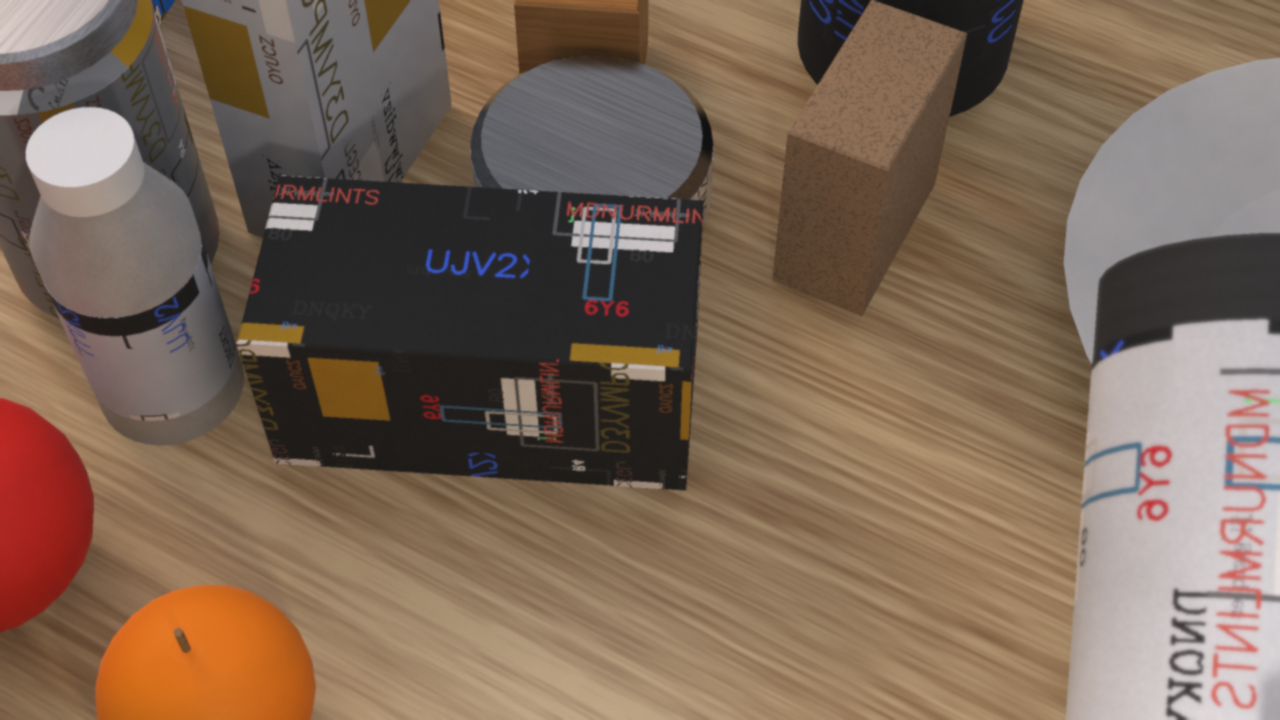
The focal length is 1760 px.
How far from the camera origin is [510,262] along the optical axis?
53.6 cm

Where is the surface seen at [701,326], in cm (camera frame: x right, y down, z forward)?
(2.1, -1.2, 60.8)

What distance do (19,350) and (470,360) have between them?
7.21 inches

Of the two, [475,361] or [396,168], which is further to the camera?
[396,168]

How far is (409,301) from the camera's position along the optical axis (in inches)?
20.77

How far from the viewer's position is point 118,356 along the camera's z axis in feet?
1.766

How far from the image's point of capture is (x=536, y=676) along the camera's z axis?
0.533 meters

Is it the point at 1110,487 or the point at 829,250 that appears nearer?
the point at 1110,487

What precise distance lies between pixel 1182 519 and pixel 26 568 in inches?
13.55

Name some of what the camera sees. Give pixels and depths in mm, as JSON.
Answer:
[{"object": "bottle", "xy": [130, 281], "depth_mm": 512}]

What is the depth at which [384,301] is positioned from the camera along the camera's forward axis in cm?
52.8

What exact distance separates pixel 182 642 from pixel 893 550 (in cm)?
22.1

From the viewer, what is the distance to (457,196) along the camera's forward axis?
0.551 meters

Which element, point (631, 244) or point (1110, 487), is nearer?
point (1110, 487)

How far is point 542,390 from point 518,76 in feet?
0.494

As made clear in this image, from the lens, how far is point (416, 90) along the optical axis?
63.0 centimetres

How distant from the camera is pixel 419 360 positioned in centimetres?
52.0

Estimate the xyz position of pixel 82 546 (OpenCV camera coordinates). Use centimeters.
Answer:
(-16.6, 5.6, 52.4)
